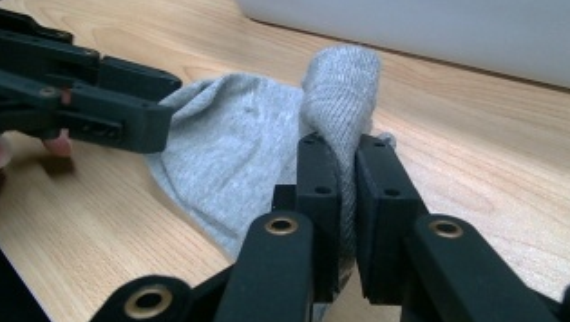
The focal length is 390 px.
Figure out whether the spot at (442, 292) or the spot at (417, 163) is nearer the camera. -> The spot at (442, 292).
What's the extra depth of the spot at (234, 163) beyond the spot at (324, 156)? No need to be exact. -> 9 centimeters.
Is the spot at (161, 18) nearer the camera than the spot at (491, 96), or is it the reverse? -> The spot at (491, 96).
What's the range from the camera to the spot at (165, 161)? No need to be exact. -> 20 centimeters.
